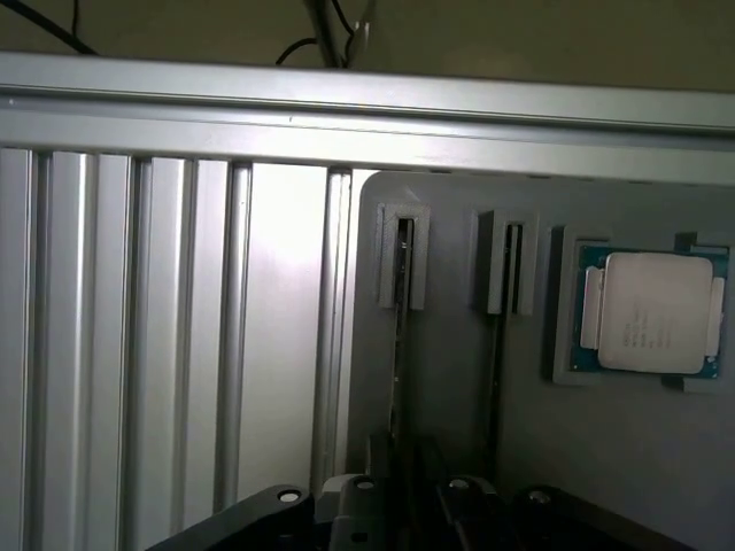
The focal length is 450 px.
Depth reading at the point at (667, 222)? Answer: 16.9 centimetres
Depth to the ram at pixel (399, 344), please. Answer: 16.1 centimetres
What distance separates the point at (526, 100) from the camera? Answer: 17.6 centimetres
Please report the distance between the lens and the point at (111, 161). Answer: 18.1 centimetres
